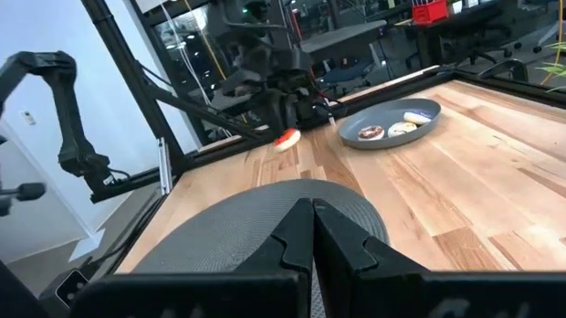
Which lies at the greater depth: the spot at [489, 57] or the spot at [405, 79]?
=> Looks like the spot at [489, 57].
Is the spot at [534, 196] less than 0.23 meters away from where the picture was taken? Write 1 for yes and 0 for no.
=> 0
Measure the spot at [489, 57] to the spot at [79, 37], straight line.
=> About 4.16 meters, straight-line.
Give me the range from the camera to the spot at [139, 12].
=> I'd estimate 3.51 meters.
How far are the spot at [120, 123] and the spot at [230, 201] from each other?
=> About 3.04 meters apart.
